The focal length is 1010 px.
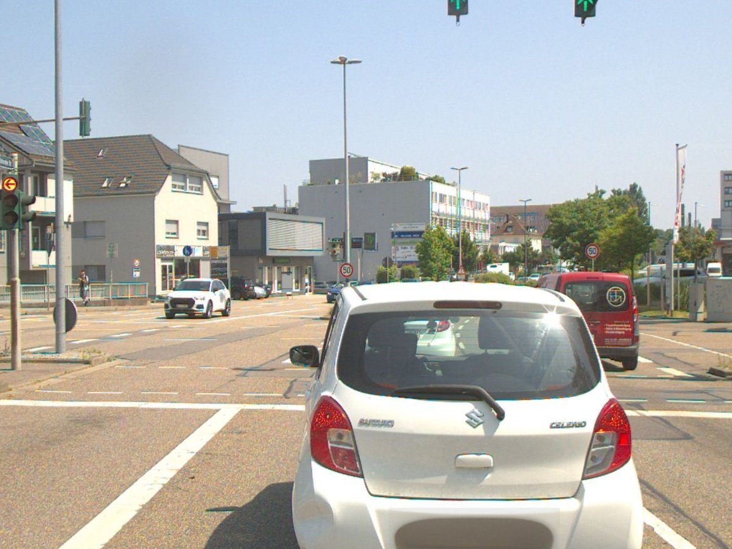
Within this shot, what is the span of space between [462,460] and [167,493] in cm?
358

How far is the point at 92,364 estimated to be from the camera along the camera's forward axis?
59.1ft

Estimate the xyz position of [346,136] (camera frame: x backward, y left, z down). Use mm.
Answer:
(-42027, 841, -5506)

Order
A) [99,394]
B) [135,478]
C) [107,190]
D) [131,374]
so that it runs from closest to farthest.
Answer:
[135,478]
[99,394]
[131,374]
[107,190]

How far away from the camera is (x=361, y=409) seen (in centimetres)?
443

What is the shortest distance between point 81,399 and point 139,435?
324 centimetres

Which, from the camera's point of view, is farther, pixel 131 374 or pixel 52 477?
pixel 131 374

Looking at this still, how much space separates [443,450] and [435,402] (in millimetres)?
199

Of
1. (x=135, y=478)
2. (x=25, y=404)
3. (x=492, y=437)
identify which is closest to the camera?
(x=492, y=437)

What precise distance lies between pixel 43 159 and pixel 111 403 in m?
50.9

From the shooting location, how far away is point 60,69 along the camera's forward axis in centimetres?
1887

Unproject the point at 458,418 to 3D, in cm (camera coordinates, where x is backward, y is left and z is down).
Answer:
(-437, -40, 59)

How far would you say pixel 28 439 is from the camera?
9683 millimetres

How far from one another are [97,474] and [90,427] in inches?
101

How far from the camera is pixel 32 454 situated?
349 inches

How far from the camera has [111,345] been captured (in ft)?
76.8

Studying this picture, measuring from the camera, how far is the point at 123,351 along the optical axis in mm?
21548

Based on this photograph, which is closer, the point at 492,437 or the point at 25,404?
the point at 492,437

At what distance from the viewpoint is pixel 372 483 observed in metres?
4.38

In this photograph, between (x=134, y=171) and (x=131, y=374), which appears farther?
(x=134, y=171)

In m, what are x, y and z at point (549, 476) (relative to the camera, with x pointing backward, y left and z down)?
(-4.36, -0.79, 0.83)

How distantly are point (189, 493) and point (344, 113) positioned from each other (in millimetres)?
35398

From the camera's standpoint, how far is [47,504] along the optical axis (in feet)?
22.7
